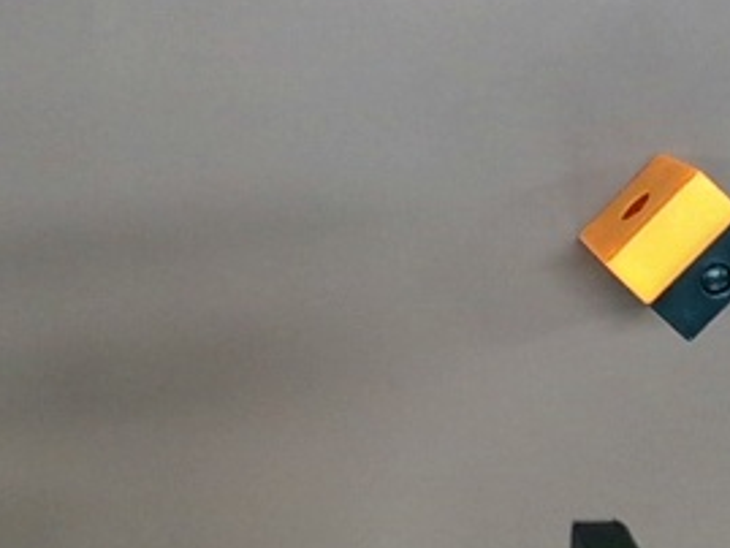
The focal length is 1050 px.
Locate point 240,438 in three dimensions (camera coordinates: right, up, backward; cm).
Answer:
(-7.9, -10.2, -67.3)

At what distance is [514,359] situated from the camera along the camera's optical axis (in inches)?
26.05

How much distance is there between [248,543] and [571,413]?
22.2cm

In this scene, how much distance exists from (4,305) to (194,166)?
5.85 inches

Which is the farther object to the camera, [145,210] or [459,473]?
[459,473]

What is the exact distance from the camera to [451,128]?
624 mm

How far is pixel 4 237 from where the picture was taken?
2.096 ft

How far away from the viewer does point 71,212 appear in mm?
635

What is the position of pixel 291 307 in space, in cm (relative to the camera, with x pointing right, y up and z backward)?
(-4.5, -2.0, -65.2)

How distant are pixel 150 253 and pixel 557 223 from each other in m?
0.248

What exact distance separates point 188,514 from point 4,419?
132 mm

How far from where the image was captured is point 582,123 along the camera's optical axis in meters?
0.624

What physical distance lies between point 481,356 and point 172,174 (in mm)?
220

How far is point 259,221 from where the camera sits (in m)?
0.637

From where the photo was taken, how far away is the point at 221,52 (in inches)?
24.06

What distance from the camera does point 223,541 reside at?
692mm

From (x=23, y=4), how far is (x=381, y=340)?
29.6 cm

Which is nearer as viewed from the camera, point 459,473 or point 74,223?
point 74,223

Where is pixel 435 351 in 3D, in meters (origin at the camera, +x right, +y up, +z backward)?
(0.043, -0.046, -0.660)

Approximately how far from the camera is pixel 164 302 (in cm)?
65.0

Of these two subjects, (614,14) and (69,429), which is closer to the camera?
(614,14)
